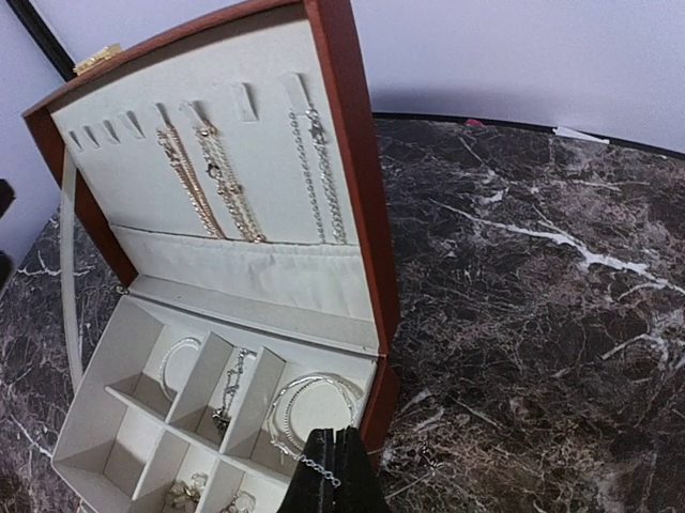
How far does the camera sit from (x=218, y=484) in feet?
0.652

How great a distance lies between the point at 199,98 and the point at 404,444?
22.7 cm

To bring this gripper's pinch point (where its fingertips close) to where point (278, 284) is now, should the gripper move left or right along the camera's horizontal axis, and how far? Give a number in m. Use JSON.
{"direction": "left", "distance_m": 0.032}

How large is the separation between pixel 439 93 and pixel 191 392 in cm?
38.6

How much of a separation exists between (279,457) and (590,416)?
0.210 m

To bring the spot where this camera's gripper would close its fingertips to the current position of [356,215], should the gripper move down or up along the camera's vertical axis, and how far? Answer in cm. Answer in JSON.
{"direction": "up", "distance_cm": 6.7}

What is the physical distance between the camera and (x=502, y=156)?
1.036ft

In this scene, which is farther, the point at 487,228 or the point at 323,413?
the point at 487,228

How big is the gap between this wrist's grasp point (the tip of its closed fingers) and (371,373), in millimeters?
92

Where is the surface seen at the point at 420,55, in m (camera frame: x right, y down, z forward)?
(0.093, -0.216, 0.343)

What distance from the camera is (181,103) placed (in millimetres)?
138

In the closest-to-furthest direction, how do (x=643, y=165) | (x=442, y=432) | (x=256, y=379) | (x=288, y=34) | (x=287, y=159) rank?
(x=288, y=34) < (x=287, y=159) < (x=442, y=432) < (x=256, y=379) < (x=643, y=165)

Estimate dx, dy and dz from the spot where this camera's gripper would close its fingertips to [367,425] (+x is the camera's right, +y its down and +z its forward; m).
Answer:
(0.018, 0.035, 0.082)

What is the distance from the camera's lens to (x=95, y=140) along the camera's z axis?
0.626 ft

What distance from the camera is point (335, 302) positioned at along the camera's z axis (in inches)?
8.02

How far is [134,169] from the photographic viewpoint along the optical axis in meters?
0.195

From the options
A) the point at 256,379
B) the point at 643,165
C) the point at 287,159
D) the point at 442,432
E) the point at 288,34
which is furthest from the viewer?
the point at 643,165

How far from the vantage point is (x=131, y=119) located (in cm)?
16.6

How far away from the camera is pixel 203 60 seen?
0.423ft

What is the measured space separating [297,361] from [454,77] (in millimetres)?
325

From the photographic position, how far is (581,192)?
268 mm

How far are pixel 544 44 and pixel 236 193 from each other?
31.7 cm

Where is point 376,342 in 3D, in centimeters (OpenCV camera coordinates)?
(2.3, 4.6, 19.4)

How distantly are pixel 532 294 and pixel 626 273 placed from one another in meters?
0.084

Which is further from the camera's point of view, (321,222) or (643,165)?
(643,165)

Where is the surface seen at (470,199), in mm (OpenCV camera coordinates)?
(119, -51, 301)

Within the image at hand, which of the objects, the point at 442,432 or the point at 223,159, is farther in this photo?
the point at 442,432
